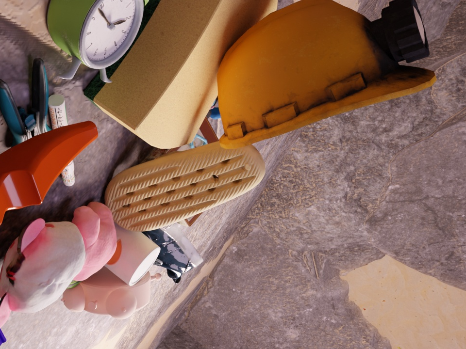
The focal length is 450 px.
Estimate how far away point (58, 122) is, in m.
0.482
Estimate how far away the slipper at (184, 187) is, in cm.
67.0
